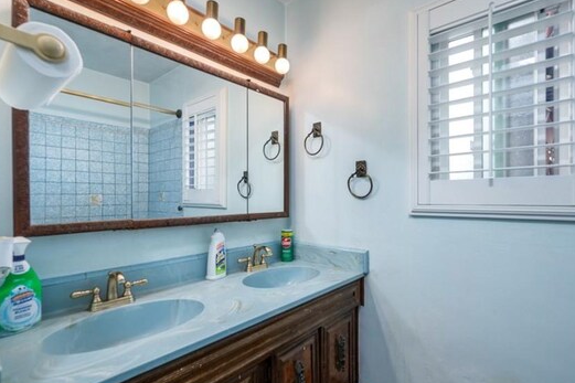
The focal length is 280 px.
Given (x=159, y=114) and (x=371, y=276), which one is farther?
(x=371, y=276)

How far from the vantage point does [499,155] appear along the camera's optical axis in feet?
3.71

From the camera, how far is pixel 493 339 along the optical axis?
1.15 m

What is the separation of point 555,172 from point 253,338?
126cm

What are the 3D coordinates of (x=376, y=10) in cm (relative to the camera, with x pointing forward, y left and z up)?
(149, -48, 97)

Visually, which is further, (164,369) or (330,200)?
(330,200)

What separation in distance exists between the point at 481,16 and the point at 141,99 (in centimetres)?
149

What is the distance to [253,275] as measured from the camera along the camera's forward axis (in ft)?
5.02

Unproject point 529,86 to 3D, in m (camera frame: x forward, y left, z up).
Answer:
(1.04, -0.93, 0.40)

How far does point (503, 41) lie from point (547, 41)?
16 cm

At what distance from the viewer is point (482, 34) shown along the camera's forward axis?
3.93 feet

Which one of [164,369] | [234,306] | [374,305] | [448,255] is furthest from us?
[374,305]

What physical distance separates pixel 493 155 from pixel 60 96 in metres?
1.66

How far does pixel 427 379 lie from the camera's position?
1316 mm

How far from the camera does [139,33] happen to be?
125 cm

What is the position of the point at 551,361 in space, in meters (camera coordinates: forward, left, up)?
(1.03, -1.00, -0.64)

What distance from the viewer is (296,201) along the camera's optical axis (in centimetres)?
187

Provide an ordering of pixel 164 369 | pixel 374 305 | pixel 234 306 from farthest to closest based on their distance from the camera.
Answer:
1. pixel 374 305
2. pixel 234 306
3. pixel 164 369

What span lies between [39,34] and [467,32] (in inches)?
59.0

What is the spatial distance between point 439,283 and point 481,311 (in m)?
0.19

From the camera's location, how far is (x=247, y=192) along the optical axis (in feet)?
5.48

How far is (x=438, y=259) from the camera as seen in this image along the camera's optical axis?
1289 mm
